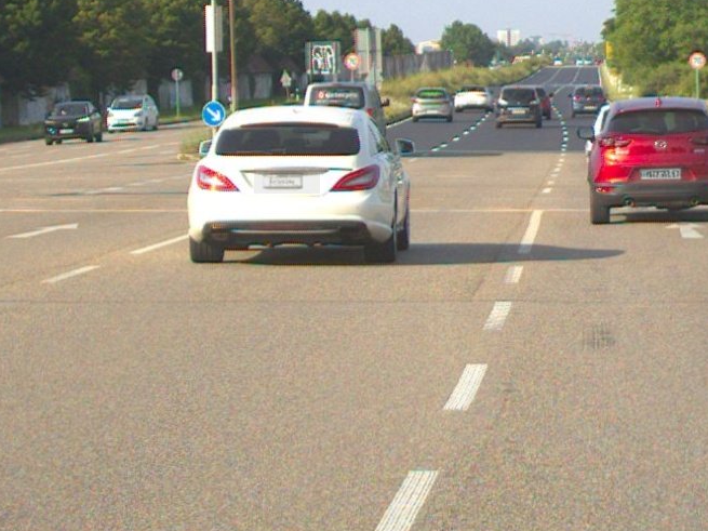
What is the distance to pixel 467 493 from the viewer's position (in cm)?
1390

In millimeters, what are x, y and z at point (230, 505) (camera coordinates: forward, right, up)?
(13597, -450, -872)

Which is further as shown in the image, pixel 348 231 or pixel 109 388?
pixel 348 231

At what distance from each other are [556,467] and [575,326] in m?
8.86

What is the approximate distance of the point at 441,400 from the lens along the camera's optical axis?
18.2 metres

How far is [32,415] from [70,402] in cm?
70

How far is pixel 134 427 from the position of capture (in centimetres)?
1680

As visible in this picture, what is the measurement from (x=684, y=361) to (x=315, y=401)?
3.12 metres

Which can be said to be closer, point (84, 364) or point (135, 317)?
point (84, 364)

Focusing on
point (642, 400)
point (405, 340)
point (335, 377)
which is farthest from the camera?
point (405, 340)

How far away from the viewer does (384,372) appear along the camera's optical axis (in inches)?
779

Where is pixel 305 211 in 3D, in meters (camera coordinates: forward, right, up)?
(32.05, -0.42, 0.46)

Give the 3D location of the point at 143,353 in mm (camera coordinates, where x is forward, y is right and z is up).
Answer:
(21410, -1209, -498)

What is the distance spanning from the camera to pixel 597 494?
45.7 ft

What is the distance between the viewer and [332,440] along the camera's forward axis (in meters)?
16.0

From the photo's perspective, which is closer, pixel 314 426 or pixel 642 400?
pixel 314 426

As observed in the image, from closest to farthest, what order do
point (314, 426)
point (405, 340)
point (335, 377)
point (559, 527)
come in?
point (559, 527), point (314, 426), point (335, 377), point (405, 340)

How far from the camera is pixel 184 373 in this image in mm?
19673

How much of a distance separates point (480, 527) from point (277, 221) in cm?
1929

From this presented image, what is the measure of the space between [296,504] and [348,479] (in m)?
0.77

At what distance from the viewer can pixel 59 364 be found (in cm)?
2053

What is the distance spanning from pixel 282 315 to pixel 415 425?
26.2 feet

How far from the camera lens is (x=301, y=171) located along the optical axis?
32.2 m
